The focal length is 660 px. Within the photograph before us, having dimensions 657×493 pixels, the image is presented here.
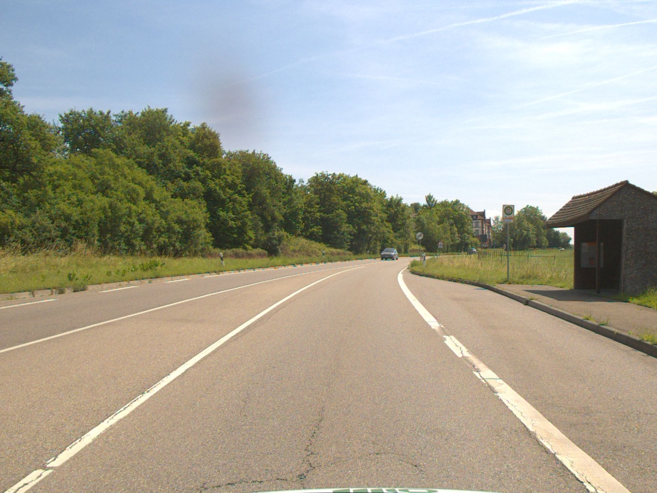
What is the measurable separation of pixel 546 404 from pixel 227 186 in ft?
186

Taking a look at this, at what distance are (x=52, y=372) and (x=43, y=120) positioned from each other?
106 ft

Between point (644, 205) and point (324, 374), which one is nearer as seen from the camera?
point (324, 374)

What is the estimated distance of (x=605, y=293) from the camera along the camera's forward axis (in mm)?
20456

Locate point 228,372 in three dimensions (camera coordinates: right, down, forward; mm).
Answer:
(-1231, 1485, 8275)

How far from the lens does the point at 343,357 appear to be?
9450 mm

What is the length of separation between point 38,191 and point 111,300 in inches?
910

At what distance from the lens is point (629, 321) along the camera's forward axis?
12.5 metres

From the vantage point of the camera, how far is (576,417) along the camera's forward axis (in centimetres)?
616

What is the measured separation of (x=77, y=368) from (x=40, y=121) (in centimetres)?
3193

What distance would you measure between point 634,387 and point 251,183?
61632 millimetres

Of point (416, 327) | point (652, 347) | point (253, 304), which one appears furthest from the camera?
point (253, 304)

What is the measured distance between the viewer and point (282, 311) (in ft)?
53.7

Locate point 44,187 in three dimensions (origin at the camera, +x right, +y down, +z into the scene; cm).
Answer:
(-1466, -290, 3474)

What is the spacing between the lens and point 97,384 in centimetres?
753

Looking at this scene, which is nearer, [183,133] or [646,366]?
[646,366]

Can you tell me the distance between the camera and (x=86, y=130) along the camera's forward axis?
52.0 m

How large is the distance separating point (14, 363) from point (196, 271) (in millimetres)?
25312

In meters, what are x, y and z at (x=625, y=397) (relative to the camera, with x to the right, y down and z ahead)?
(3.13, 1.52, 6.89)

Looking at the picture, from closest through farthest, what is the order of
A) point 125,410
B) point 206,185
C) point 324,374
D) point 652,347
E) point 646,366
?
1. point 125,410
2. point 324,374
3. point 646,366
4. point 652,347
5. point 206,185

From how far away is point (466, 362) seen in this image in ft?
29.9

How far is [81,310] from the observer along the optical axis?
16.5 metres
